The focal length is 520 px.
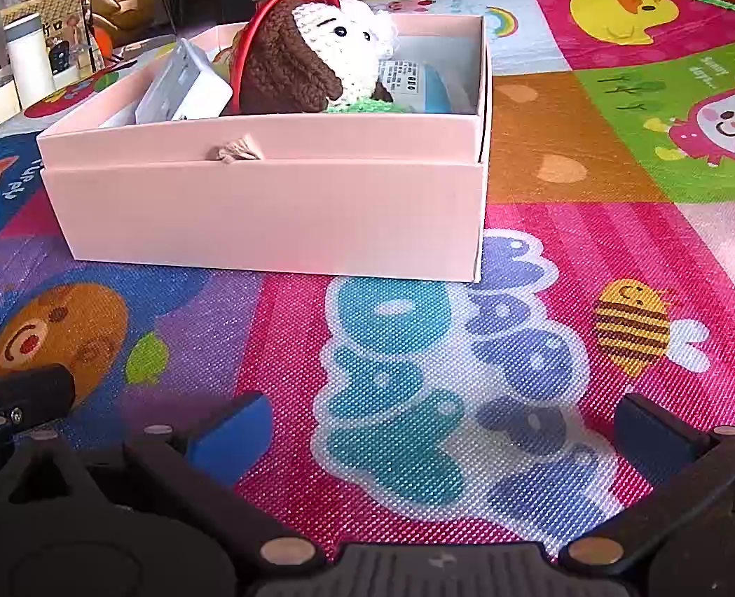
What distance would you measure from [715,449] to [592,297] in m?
0.122

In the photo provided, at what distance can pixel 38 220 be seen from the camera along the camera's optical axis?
11.05 inches

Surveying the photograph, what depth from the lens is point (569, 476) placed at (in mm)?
134

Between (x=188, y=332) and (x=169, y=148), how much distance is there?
71 millimetres

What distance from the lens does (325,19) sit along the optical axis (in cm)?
19.7

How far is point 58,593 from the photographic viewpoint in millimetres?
46

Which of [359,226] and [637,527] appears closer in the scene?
[637,527]

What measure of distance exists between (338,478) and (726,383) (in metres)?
0.133

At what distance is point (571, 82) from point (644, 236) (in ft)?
0.661

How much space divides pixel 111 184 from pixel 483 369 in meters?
0.167

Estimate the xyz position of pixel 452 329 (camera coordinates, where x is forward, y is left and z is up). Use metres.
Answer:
(0.184, -0.030, -0.011)

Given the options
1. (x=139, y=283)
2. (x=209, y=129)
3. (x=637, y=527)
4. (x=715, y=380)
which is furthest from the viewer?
(x=139, y=283)

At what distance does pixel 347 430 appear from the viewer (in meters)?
0.156

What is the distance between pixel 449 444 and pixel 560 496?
0.118 feet

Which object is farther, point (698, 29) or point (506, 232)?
point (698, 29)

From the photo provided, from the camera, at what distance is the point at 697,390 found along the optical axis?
0.148 m

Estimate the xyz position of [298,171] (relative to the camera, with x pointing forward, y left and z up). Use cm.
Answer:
(18.1, 2.5, 4.5)

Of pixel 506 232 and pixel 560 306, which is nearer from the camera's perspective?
pixel 560 306

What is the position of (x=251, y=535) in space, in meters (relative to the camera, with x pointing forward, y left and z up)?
(0.062, 0.016, -0.031)

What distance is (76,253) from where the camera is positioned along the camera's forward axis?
0.233 m

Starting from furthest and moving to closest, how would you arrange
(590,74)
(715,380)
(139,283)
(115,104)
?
(590,74), (115,104), (139,283), (715,380)

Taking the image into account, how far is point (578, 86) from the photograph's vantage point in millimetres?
355

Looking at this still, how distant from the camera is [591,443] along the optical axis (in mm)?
141
